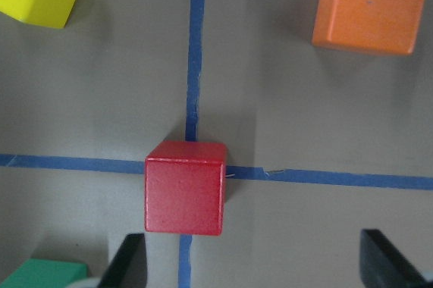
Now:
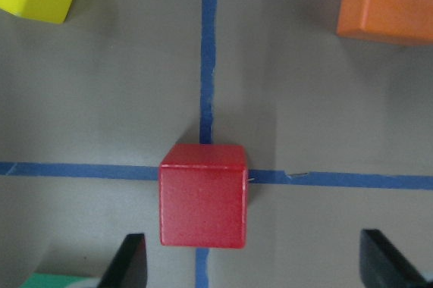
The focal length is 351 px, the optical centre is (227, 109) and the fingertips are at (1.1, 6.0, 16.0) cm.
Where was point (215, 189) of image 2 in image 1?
[195, 181]
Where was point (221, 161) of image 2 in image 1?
[202, 156]
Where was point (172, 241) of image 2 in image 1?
[155, 227]
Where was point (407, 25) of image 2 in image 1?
[369, 38]
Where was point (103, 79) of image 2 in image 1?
[98, 80]
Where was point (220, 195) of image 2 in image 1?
[199, 186]
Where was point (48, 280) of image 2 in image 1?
[41, 265]
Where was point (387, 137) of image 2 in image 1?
[356, 139]
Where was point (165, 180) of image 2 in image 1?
[150, 172]
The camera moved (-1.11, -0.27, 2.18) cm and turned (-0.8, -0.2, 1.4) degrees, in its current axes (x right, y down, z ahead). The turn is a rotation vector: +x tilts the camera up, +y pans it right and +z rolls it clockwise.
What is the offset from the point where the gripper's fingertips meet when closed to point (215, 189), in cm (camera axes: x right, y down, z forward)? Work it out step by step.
Match in image 1: (195, 181)
Lens distortion: small
With the camera's turn undone = (195, 181) rotated by (0.8, 0.2, -1.4) degrees = (198, 177)
Disparity in x = 198 - 215 = -17 px
Pixels from centre = 198 - 227 = -29 px
Depth = (focal length · move right - pixels from centre · move ahead) / disparity = (351 · (-1.11) - (-29) · 2.18) / (-17) = (-389.61 - (-63.22)) / (-17) = -326.39 / (-17) = 19.2 cm
Right of the camera = (x - centre x) · depth / focal length = (215 - 227) · 19.2 / 351 = -0.7 cm
Down from the camera = (y - centre y) · depth / focal length = (189 - 109) · 19.2 / 351 = 4.4 cm
Offset = (right, down, depth) - fingertips = (-0.7, 4.4, 19.2) - (1.1, 6.0, 16.0) = (-1.8, -1.6, 3.2) cm
If I closed now, would that point be between the fingertips? no
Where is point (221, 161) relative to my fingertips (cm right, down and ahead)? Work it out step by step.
Match in image 1: (202, 156)
Lens distortion: small
With the camera's turn undone = (202, 156) rotated by (0.8, 0.2, -1.4) degrees = (204, 152)
Disparity in x = 204 - 221 = -17 px
Pixels from centre = 204 - 227 = -23 px
Depth = (focal length · move right - pixels from centre · move ahead) / disparity = (351 · (-1.11) - (-23) · 2.18) / (-17) = (-389.61 - (-50.14)) / (-17) = -339.47 / (-17) = 20.0 cm
Right of the camera = (x - centre x) · depth / focal length = (221 - 227) · 20.0 / 351 = -0.3 cm
Down from the camera = (y - centre y) · depth / focal length = (161 - 109) · 20.0 / 351 = 3.0 cm
Offset = (right, down, depth) - fingertips = (-0.3, 3.0, 20.0) - (1.1, 6.0, 16.0) = (-1.4, -3.0, 4.0) cm
If I closed now, would that point be between the fingertips? no
